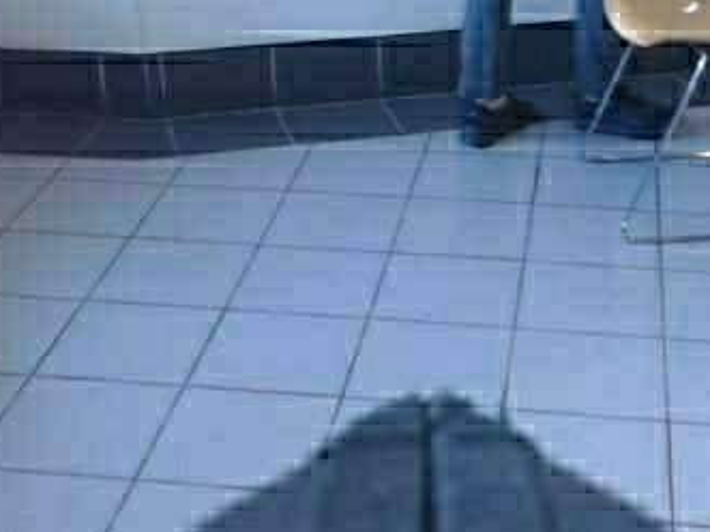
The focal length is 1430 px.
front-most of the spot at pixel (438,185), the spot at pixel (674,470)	the spot at pixel (674,470)
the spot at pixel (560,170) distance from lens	3.03 meters
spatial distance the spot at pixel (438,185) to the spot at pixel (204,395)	0.88 meters
